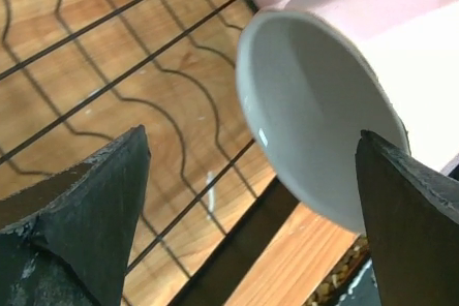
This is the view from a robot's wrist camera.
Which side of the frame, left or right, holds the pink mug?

right

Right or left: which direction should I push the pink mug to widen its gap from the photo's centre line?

right

